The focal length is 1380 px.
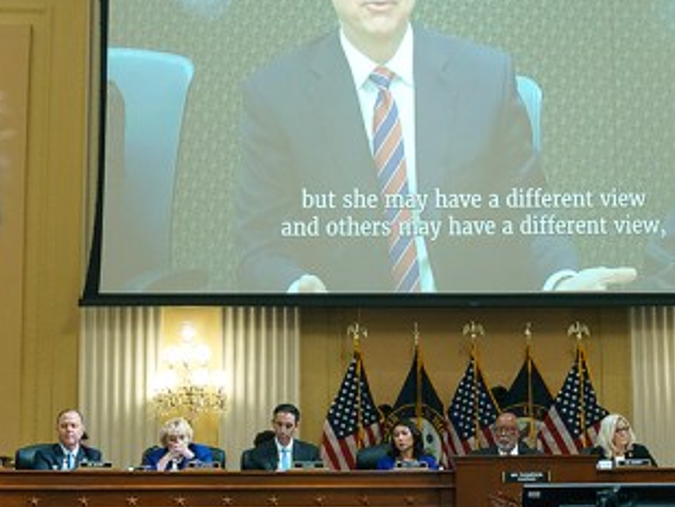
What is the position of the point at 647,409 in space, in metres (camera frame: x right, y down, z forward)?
(2.77, 1.39, 12.10)

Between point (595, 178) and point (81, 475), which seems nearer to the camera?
point (81, 475)

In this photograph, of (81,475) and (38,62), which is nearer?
(81,475)

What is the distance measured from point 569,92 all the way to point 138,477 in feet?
16.8

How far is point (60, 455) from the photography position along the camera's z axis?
9894 millimetres

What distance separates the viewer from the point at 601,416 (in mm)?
11792

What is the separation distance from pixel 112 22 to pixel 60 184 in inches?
63.1

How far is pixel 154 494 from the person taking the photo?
899 cm

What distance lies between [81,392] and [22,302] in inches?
38.1

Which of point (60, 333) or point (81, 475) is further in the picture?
point (60, 333)

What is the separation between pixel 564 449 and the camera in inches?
458

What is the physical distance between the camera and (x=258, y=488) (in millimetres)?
9137

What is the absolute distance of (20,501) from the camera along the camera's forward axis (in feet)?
28.8

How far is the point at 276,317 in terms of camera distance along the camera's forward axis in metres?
12.2

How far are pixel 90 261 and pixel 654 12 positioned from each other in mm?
5212

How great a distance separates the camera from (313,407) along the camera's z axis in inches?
480

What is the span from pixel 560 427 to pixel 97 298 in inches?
158

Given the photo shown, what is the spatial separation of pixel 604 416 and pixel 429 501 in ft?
10.5

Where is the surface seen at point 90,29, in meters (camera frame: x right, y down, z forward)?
(-2.19, -1.99, 12.78)

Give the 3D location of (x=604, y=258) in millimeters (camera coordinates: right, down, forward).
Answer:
(2256, 45, 11588)

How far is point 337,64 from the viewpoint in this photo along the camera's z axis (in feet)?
38.5
